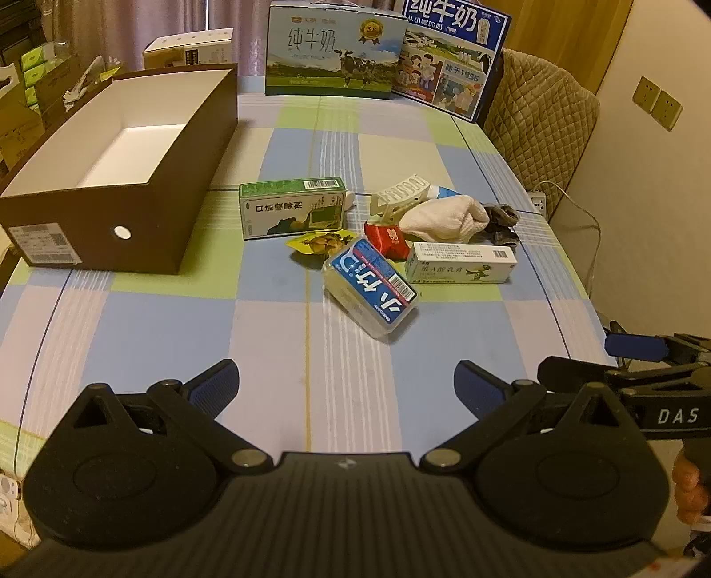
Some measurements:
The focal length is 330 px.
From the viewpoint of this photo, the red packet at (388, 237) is 334 millimetres away.
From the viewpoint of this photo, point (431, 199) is 369 millimetres away.
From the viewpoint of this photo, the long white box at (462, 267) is 324 millimetres away.
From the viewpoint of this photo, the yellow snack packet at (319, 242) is 322 millimetres away.
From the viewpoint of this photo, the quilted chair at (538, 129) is 711 millimetres away.
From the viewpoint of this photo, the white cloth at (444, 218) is 341 millimetres away.
